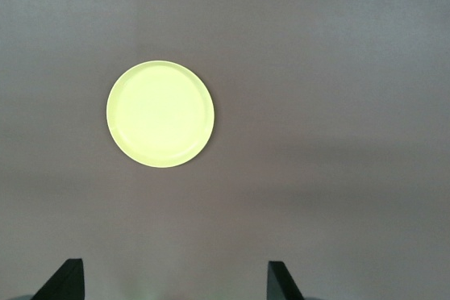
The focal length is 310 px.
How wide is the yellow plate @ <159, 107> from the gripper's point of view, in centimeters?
Approximately 18.6 cm.
